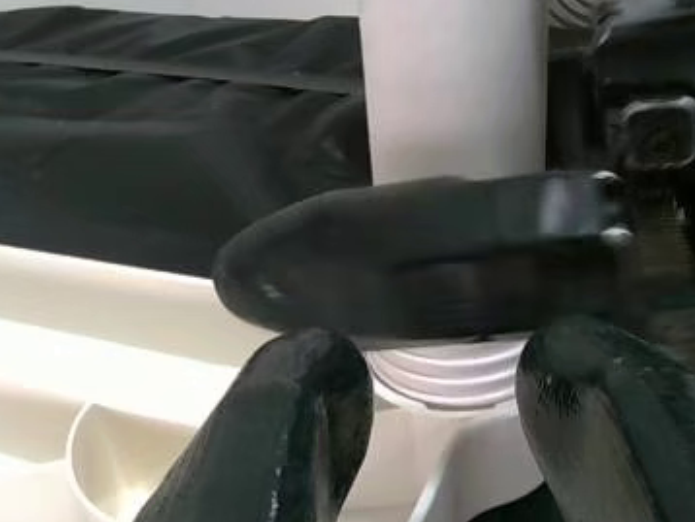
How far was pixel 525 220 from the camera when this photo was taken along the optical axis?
117 mm

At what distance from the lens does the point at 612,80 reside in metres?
0.12

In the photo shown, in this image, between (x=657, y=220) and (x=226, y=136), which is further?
(x=226, y=136)

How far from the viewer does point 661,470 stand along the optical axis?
0.06 meters

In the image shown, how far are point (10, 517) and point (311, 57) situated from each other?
1.072 ft

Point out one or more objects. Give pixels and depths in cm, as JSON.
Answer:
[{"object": "leg", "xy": [453, 4], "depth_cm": 12.8}]

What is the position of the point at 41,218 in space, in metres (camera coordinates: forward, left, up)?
(0.321, 0.123, 0.017)

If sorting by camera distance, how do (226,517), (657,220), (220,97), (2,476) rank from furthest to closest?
1. (220,97)
2. (2,476)
3. (657,220)
4. (226,517)

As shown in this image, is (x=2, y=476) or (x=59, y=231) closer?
(x=2, y=476)

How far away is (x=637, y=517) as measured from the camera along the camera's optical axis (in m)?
0.06

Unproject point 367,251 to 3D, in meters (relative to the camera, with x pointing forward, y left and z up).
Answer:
(0.124, -0.003, 0.001)

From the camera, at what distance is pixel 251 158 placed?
0.35 m

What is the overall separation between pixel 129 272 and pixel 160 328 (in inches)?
0.66

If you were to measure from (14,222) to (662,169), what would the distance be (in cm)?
27.0

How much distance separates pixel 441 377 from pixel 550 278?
0.05 meters

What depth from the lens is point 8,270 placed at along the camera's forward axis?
22.1 cm

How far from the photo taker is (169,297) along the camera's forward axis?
0.20m

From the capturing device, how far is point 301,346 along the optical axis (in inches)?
3.50
